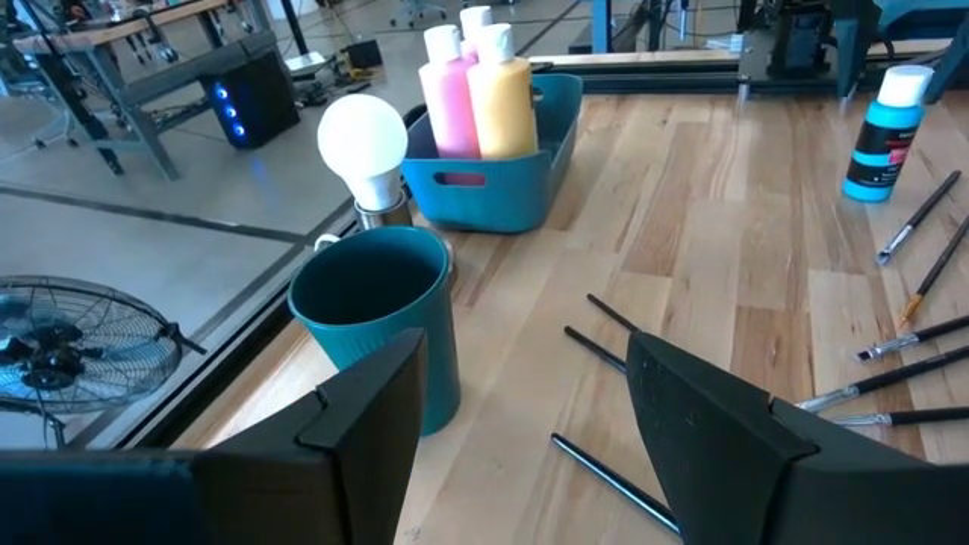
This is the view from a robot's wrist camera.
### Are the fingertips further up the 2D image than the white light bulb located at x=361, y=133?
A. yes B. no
B

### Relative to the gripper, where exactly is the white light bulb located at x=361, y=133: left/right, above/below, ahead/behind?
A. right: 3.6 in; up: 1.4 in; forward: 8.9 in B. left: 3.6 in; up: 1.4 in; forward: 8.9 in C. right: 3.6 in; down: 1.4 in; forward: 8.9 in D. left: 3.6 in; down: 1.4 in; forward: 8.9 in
B

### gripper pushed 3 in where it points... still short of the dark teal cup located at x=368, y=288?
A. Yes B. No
A

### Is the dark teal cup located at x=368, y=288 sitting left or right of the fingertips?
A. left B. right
A

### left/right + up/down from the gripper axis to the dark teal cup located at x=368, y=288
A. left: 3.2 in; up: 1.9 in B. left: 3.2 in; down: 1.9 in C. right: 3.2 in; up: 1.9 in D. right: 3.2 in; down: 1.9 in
B

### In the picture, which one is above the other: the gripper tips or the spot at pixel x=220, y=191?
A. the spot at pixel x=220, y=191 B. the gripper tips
A

